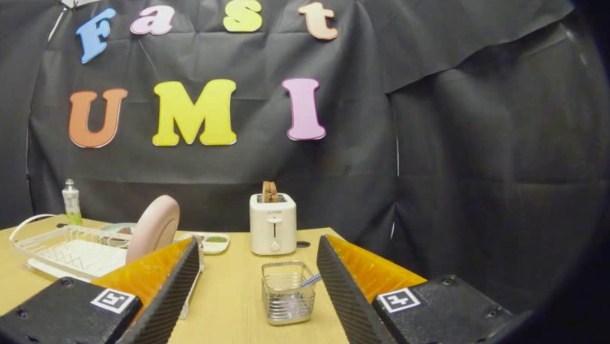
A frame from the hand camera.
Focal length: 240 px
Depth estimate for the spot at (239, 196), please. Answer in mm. 887 mm
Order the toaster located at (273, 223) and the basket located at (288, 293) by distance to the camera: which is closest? the basket
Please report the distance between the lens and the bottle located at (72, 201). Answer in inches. 18.8 in
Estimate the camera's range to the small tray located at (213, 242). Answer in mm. 630 mm
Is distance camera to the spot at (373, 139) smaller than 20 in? no
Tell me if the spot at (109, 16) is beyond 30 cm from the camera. yes
